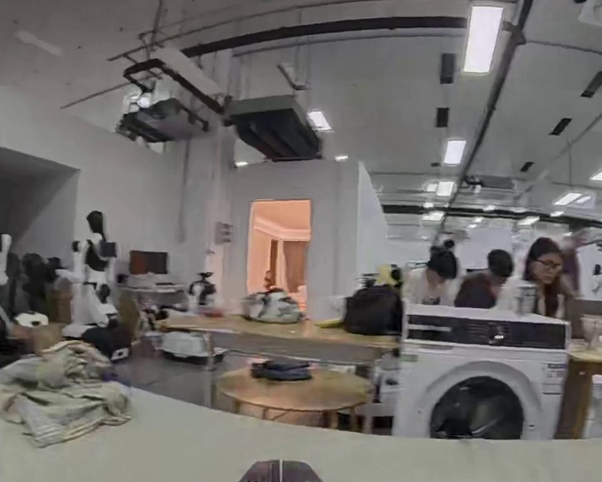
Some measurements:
In this image, the depth of the surface at (273,376) is roughly 1.8 metres.
In this image, the depth of the surface at (541,430) is roughly 1.0 metres.
In this image, the depth of the surface at (177,328) is roughly 1.4 metres.
In this image, the depth of the surface at (396,228) is roughly 8.5 metres.
In this image, the depth of the surface at (59,145) is roughly 4.2 metres.
In this image, the depth of the surface at (74,68) is roughly 5.9 metres.
